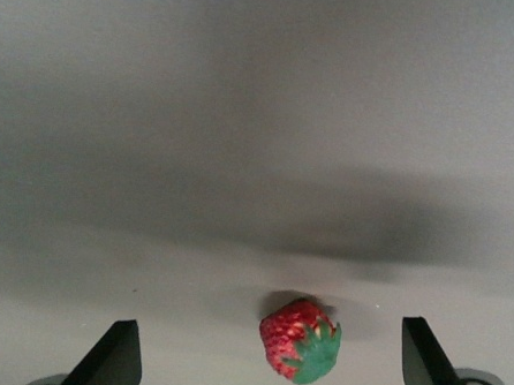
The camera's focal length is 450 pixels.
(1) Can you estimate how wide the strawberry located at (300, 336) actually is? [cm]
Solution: 3.1 cm
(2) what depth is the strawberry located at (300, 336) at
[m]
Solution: 0.180 m
